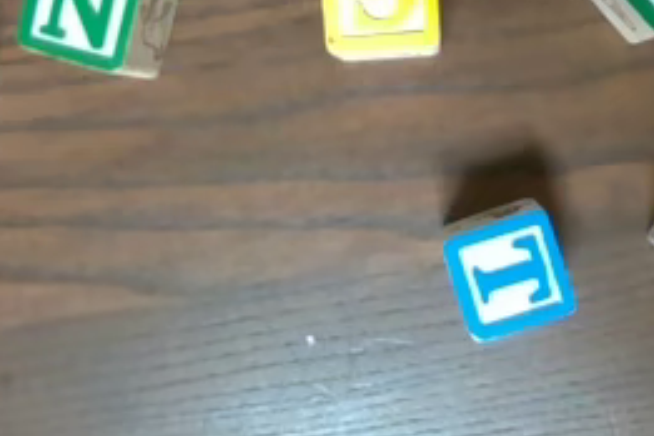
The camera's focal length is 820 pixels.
<question>Planning a pinch grasp on the blue-faced cube at (x=502, y=251): how wide is it, in mm? Answer in JSON.</question>
<answer>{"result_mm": 30}</answer>
